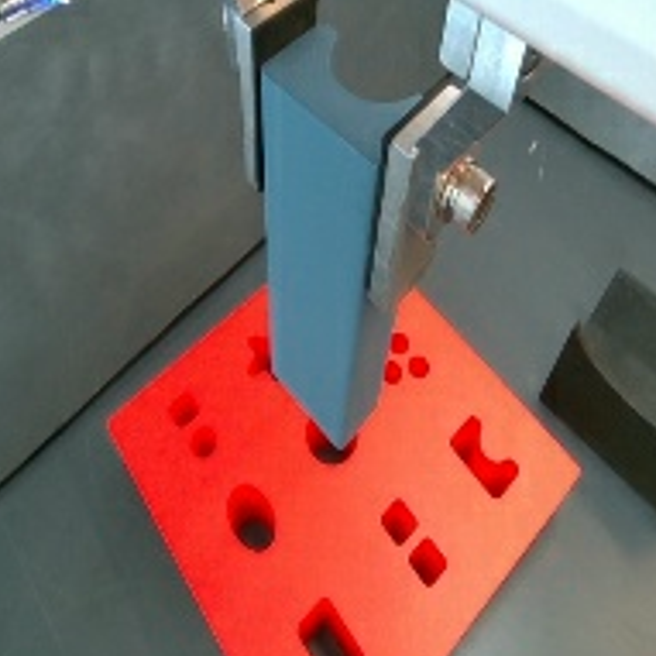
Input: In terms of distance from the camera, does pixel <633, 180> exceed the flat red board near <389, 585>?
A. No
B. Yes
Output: B
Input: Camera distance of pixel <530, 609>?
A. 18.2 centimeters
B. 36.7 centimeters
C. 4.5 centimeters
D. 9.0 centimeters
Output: B
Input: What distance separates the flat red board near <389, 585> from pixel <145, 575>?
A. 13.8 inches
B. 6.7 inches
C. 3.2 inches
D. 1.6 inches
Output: B
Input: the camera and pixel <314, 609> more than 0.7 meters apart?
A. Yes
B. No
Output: B
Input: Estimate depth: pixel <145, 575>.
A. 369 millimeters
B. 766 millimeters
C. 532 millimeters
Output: A
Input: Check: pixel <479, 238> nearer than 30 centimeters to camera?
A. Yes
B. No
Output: B
